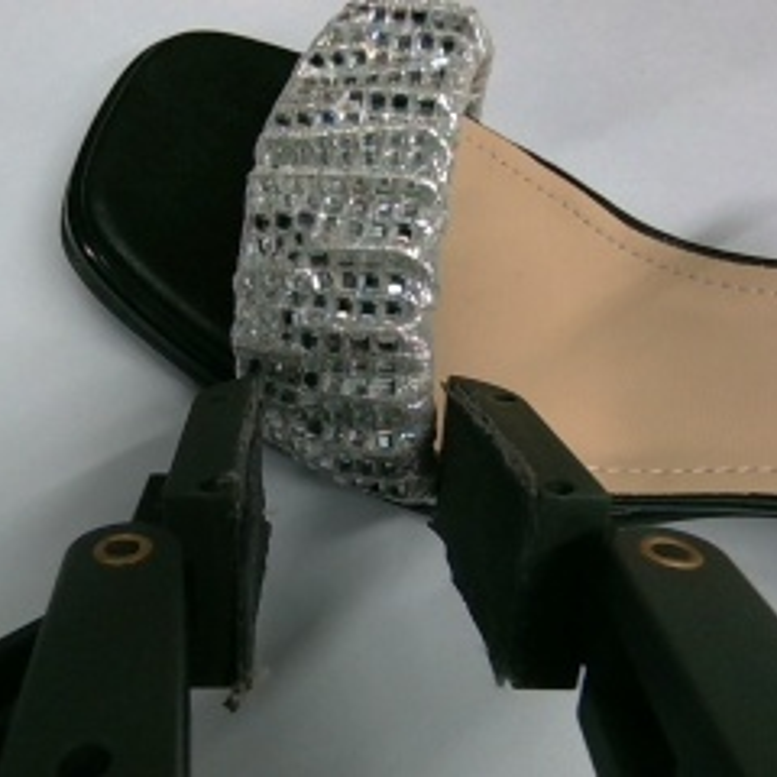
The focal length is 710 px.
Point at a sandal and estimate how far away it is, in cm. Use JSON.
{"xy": [752, 383], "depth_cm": 13.8}
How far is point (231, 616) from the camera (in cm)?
7.5
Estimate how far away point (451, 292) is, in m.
0.141
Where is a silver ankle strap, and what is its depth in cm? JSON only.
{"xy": [344, 212], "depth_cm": 9.8}
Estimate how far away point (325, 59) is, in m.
0.105
